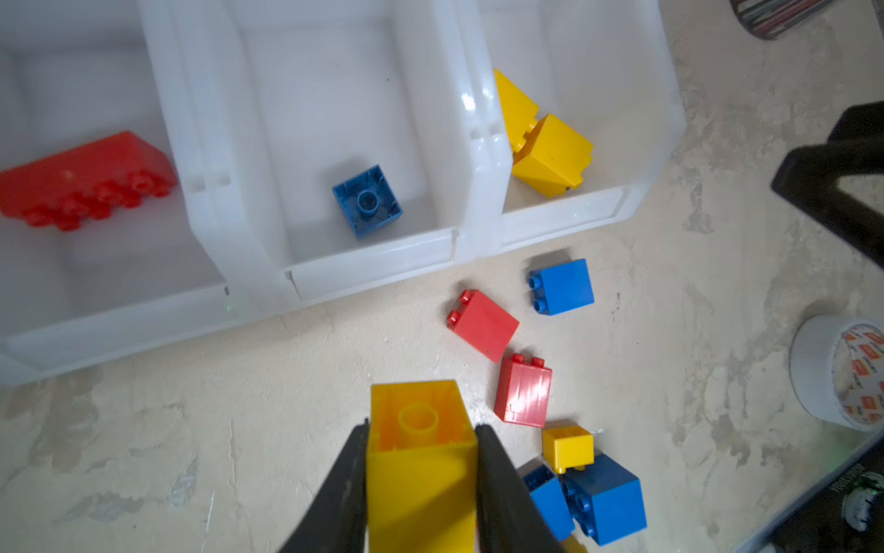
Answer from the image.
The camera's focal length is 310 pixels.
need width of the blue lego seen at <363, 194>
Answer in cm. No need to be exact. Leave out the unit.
3

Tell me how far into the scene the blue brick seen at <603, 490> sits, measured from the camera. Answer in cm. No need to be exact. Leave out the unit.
21

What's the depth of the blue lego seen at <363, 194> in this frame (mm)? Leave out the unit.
188

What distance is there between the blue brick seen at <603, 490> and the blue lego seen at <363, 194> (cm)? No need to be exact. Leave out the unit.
24

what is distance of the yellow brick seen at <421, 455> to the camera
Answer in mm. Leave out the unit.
75

